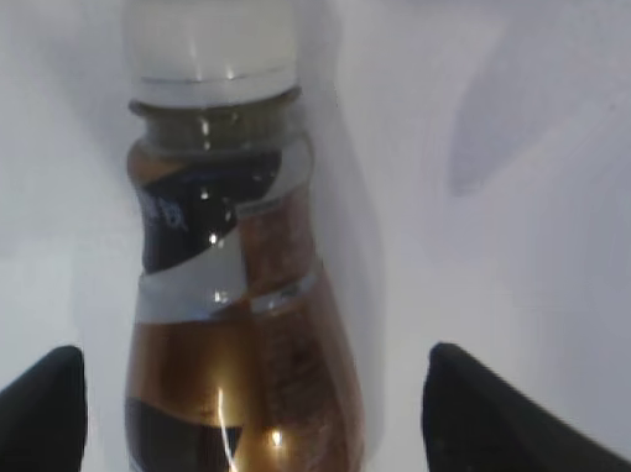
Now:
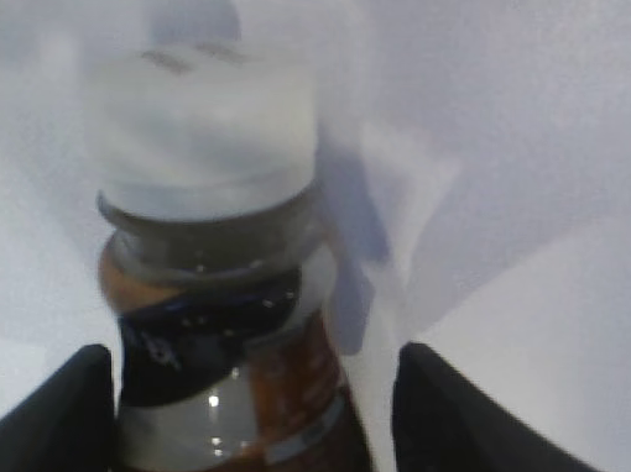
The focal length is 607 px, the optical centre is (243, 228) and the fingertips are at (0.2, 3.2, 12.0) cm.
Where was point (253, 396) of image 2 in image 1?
[242, 254]
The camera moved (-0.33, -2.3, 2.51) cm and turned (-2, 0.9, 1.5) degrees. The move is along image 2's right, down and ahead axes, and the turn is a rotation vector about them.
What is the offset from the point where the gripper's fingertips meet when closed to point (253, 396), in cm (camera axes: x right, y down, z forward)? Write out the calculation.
Same point in image 1: (242, 254)
Lens distortion: small
Without the rotation = (242, 254) rotated by (2, -0.9, -1.5) degrees = (233, 233)
Parallax in y = 233 - 396 = -163 px
Pixels from centre = 233 - 228 = 5 px
Depth = (focal length × move down - pixels from centre × move ahead) / parallax = (607 × (-2.3) - 5 × 2.51) / (-163) = (-1396.1 - 12.55) / (-163) = -1408.65 / (-163) = 8.6 cm
Right of the camera = (x - centre x) × depth / focal length = (253 - 243) × 8.6 / 607 = 0.1 cm
Down from the camera = (y - centre y) × depth / focal length = (396 - 228) × 8.6 / 607 = 2.4 cm
Offset = (right, down, depth) - fingertips = (0.1, 2.4, 8.6) - (0.2, 3.2, 12.0) = (-0.1, -0.8, -3.4) cm
Is that point where the fingertips would close? no
